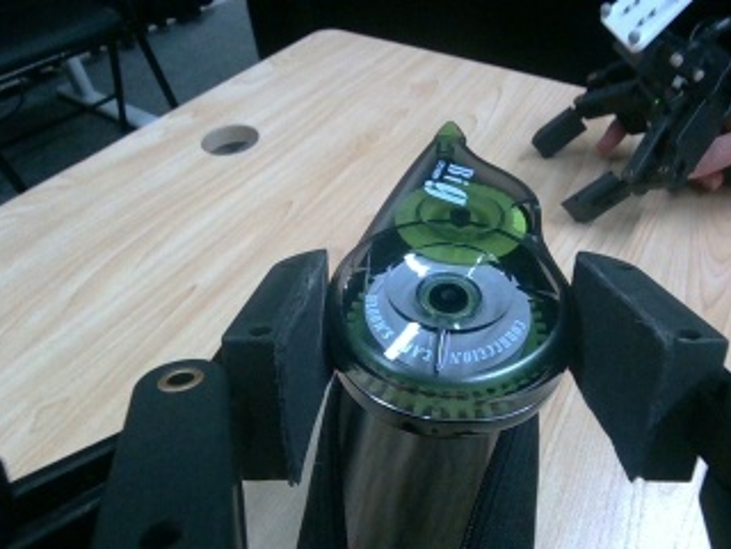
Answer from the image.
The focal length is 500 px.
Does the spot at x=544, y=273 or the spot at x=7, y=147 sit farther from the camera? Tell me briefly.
The spot at x=7, y=147 is the more distant one.
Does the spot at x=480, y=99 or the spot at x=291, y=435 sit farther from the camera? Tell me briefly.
The spot at x=480, y=99 is the more distant one.
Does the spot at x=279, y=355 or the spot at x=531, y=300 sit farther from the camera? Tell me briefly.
The spot at x=531, y=300 is the more distant one.
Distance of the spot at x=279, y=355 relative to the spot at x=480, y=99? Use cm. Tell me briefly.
The distance is about 45.5 cm.
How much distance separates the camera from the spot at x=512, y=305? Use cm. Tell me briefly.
About 9.1 cm.
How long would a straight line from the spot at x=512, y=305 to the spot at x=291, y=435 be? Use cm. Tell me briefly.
approx 4.6 cm
